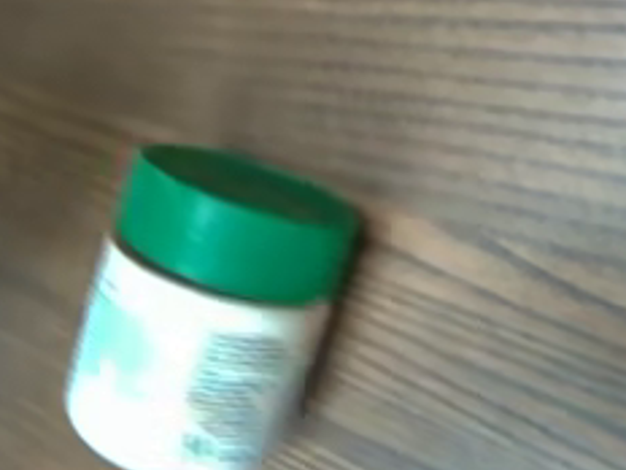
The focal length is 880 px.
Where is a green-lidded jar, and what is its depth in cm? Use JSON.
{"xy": [236, 233], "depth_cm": 22.4}
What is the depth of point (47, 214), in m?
0.34
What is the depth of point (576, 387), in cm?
24.3
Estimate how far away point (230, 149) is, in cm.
29.2
